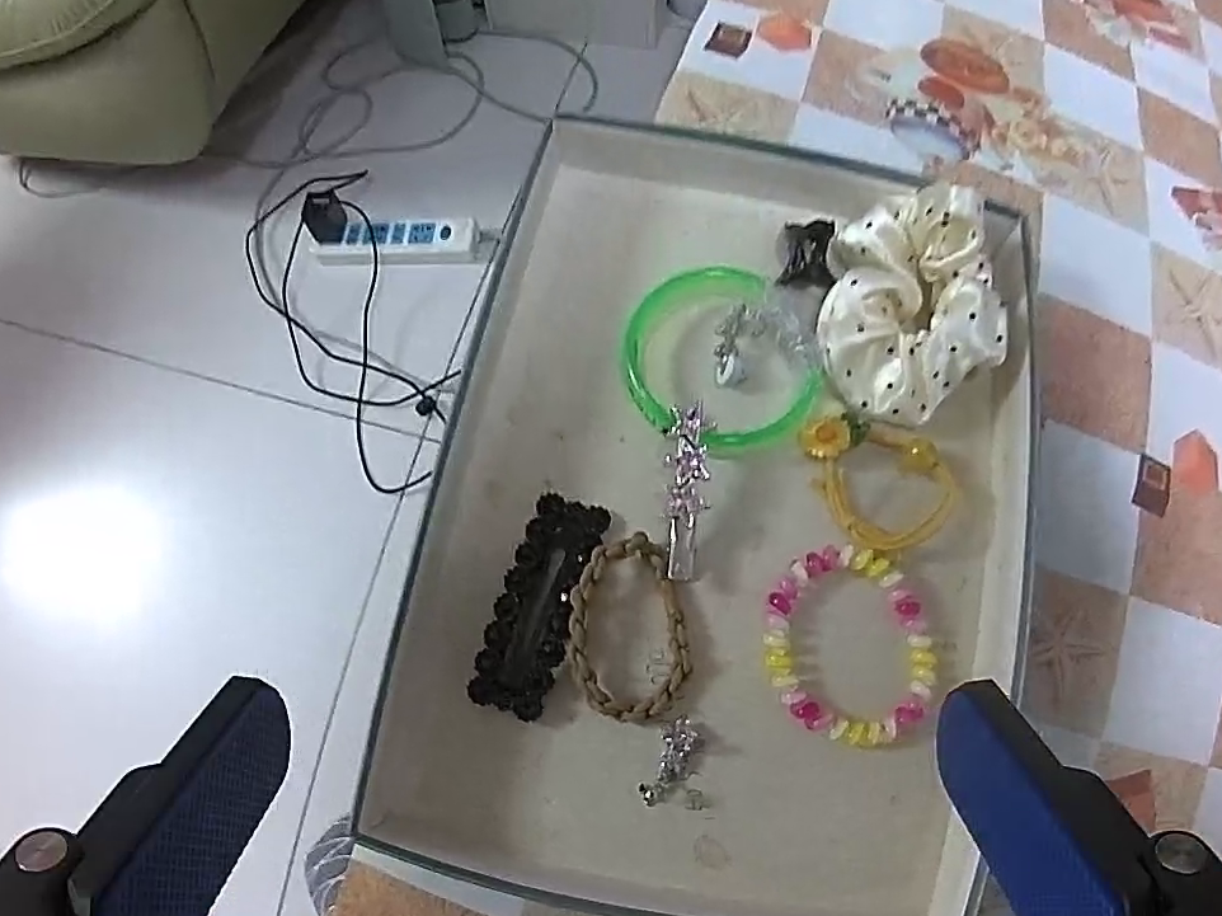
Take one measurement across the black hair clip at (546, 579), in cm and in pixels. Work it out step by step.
Physical size ≈ 7.8 cm
Edges: (502, 708), (573, 502)
Apparent size = √((573 − 502)² + (708 − 502)²) = 218 px
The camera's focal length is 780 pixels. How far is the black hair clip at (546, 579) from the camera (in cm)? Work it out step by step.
Depth = focal length × physical size ÷ apparent size = 780 × 7.8 ÷ 218 = 27.9 cm
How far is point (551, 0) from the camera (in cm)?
102.6
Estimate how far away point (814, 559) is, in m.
0.271
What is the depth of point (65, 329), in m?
0.970
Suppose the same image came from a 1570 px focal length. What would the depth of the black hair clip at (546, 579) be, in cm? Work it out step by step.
Depth = focal length × physical size ÷ apparent size = 1570 × 7.8 ÷ 218 = 56.2 cm
